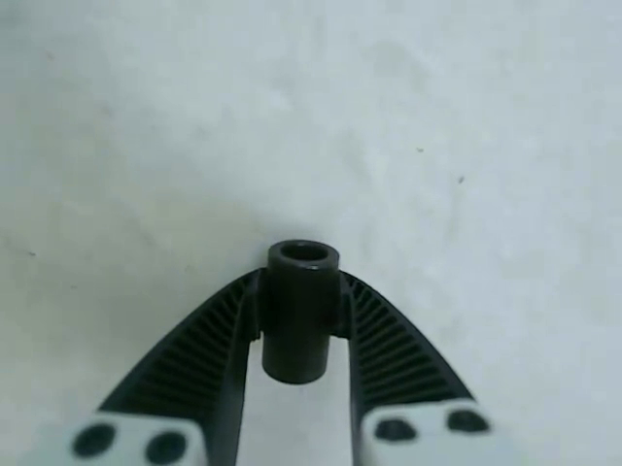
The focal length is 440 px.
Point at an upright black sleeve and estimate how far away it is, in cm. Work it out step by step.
Position in the image: (300, 324)
Endpoints: (301, 240), (301, 383)
Apparent size = 383 - 240 = 143 px
Physical size: about 4.1 cm
Distance from the camera = focal length * physical size / apparent size = 440 * 4.1 / 143 = 12.6 cm
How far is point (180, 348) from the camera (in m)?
0.096
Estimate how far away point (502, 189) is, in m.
0.124
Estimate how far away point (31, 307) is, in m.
0.132
